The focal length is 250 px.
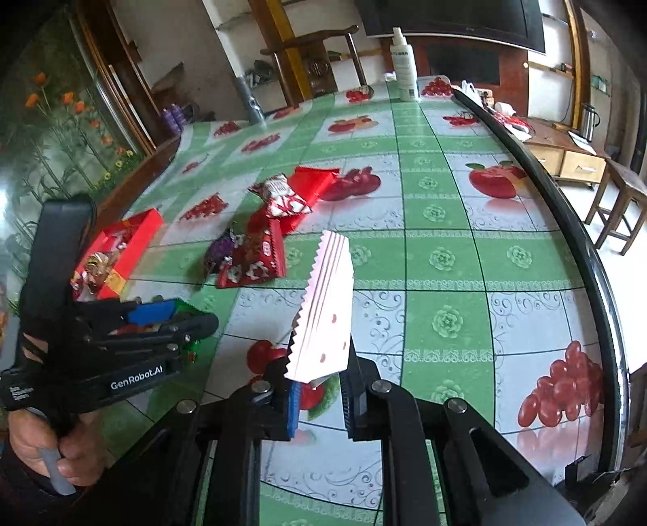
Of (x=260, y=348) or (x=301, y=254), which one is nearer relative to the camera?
(x=260, y=348)

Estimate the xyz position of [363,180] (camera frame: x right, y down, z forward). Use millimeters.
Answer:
(47, -102, 256)

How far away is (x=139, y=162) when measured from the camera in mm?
1092

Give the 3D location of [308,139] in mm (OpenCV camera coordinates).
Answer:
(-20, -225, 376)

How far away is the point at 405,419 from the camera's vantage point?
60 millimetres

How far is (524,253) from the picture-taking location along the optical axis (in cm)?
14.8

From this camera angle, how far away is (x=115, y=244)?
1.238 ft

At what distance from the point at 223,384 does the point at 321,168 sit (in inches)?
10.46

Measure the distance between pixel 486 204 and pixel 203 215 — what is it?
0.34 metres

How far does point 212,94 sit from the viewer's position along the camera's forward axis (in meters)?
1.33

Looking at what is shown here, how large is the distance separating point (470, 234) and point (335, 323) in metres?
0.15

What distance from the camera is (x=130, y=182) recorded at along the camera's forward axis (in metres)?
1.01

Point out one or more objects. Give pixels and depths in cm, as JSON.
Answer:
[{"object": "white packet", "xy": [325, 320], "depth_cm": 8.3}]

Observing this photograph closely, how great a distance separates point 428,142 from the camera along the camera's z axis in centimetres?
28.0

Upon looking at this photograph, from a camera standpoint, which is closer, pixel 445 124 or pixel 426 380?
pixel 426 380

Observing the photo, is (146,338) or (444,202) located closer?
(146,338)

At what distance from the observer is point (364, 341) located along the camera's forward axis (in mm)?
150

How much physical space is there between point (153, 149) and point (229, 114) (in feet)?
2.04
